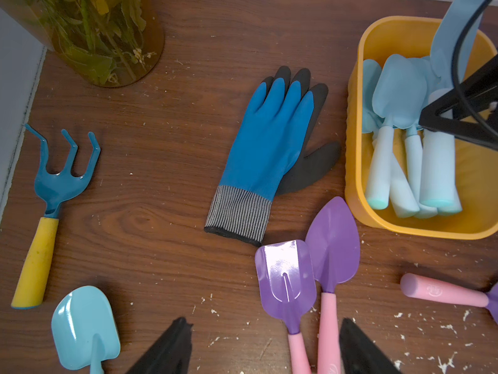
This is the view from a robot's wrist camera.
Robot self-check: advance 20 cm in gripper direction; still short of the yellow handle at (x=36, y=265)? Answer yes or no.
=> No.
Left or right: where is the yellow handle at (x=36, y=265) relative to the jaws? Reply in plain English.
=> Compared with the jaws, the yellow handle at (x=36, y=265) is off to the left.
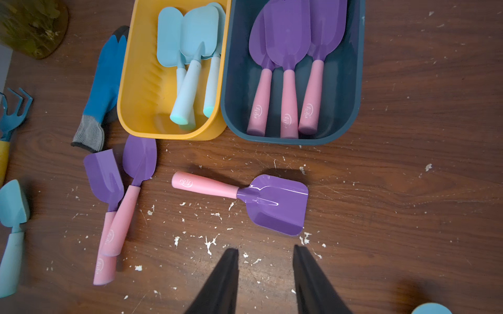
Robot self-check: advance 9.5 cm in gripper direction; still short of the purple shovel at (x=274, y=207)? Answer yes or no.
=> Yes.
Left or right: where is the purple shovel at (x=274, y=207) relative to the jaws? Reply in plain English.
=> Compared with the jaws, the purple shovel at (x=274, y=207) is off to the right.
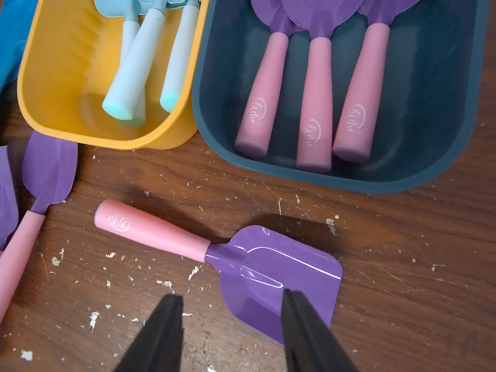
Robot self-check: advance 10 cm in gripper direction; still short of the purple shovel at (x=280, y=272)? Answer yes or no.
=> No.
Left or right: where is the purple shovel at (x=280, y=272) relative to the jaws? Reply in plain English.
=> Compared with the jaws, the purple shovel at (x=280, y=272) is off to the right.
